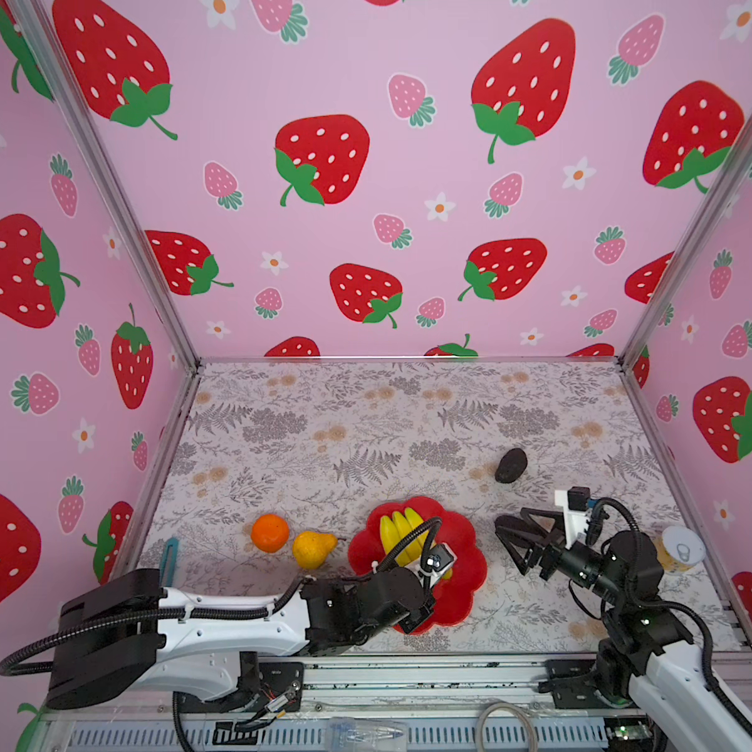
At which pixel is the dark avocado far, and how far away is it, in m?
(512, 464), 0.995 m
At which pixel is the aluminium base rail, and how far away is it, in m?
(303, 702), 0.743 m
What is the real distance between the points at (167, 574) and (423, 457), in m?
0.573
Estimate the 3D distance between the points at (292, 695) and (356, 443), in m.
0.512
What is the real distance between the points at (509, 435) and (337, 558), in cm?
48.9
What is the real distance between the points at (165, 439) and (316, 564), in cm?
54.7
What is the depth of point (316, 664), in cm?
78.9
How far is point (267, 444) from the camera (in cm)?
107.3
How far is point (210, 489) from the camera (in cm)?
100.0
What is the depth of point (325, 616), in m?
0.576
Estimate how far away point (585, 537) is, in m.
0.710
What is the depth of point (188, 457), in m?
1.047
